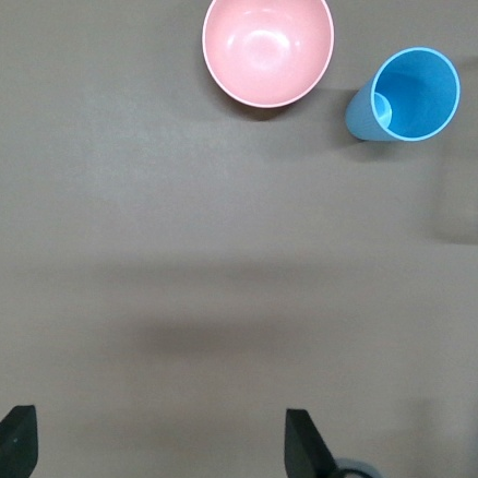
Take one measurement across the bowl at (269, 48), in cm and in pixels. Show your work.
Physical size ~ 13.0 cm
Opposite edges: (204, 54), (331, 54)
Size in pixels = 331 - 204 = 127 px
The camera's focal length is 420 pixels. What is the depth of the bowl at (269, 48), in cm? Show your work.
Depth = focal length * physical size / size in pixels = 420 * 13.0 / 127 = 43.0 cm
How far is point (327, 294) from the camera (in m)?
0.528
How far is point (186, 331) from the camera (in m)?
0.534
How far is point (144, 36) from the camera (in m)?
0.479
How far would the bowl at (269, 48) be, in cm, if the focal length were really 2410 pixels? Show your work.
Depth = focal length * physical size / size in pixels = 2410 * 13.0 / 127 = 246.7 cm
